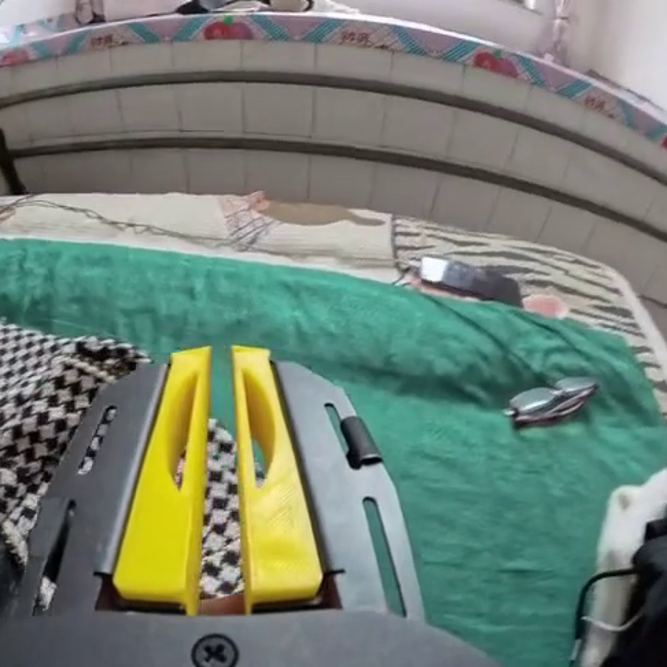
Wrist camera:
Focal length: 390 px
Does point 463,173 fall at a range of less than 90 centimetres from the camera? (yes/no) no
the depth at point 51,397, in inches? 13.0
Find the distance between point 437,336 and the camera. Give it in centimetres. 53.3
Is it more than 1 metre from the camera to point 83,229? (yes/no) no
